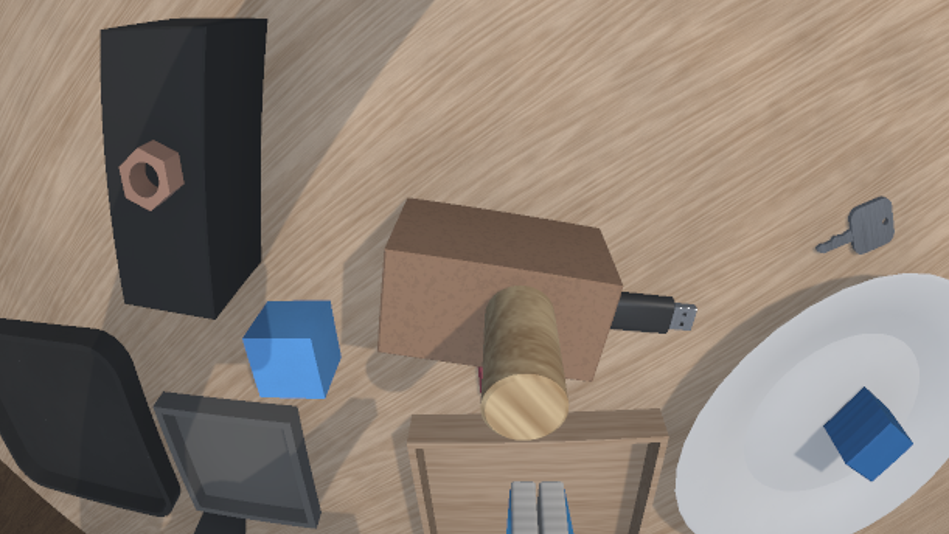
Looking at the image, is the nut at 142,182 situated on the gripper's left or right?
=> Left!
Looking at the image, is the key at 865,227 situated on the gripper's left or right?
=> Right!
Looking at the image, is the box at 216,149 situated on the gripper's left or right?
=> Left!
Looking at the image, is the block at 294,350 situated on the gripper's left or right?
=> Left!
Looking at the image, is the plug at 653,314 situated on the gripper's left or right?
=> Right!
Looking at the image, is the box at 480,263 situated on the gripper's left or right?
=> Left!
